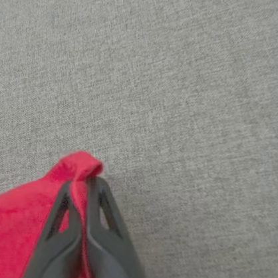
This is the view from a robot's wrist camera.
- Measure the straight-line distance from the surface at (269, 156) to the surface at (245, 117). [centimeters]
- 1.8 cm
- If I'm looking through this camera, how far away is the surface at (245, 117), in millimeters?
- 141 mm
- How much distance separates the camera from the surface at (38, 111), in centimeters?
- 16.4 cm
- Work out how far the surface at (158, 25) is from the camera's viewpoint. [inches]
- 6.8 in
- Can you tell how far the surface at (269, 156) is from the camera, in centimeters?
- 13.3 cm
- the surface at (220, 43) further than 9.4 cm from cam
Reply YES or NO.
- YES
